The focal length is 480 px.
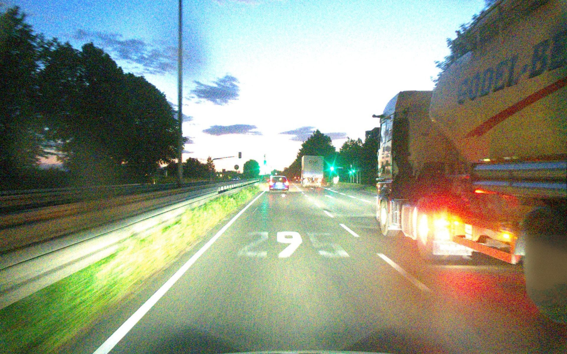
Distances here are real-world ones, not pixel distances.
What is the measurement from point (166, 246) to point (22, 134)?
96.1ft

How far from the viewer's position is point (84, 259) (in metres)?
5.75

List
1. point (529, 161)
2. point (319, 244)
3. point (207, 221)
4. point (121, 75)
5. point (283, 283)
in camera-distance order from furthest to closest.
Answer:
1. point (121, 75)
2. point (207, 221)
3. point (319, 244)
4. point (283, 283)
5. point (529, 161)

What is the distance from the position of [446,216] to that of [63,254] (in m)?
5.81

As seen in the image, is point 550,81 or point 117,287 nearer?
point 550,81

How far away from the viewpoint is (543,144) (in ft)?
17.6

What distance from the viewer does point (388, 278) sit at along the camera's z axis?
23.8 feet

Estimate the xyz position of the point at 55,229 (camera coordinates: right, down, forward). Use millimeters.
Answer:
(-2354, 530, 4816)

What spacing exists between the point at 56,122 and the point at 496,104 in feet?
131

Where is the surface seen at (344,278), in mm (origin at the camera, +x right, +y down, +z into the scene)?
(845, 1505, 7204)

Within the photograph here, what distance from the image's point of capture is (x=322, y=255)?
9.33 m

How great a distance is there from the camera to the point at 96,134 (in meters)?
44.8

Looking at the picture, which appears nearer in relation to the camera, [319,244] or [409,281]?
[409,281]

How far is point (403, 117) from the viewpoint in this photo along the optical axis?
442 inches

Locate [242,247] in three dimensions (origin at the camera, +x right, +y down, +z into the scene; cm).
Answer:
(-98, 151, 1028)

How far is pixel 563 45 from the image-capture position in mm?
4710

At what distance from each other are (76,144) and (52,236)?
42.5 metres

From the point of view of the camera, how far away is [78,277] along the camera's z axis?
548 centimetres

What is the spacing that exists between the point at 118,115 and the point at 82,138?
3.72m

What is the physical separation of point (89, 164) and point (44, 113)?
28.4 feet

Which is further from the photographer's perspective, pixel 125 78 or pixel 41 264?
pixel 125 78

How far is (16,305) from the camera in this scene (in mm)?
4109

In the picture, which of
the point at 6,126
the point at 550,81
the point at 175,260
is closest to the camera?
the point at 550,81
